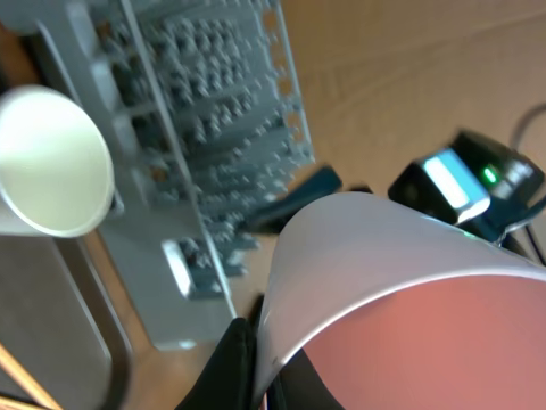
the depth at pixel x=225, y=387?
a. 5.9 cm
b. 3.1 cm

a.

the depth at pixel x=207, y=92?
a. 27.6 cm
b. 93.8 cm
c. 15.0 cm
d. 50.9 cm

d.

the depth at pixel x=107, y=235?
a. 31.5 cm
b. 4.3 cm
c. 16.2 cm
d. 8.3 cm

a.

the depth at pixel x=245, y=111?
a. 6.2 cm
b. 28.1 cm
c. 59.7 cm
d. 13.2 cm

c.

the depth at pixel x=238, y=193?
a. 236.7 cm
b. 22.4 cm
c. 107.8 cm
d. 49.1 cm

d.

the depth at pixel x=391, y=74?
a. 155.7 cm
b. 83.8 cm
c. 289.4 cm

b.

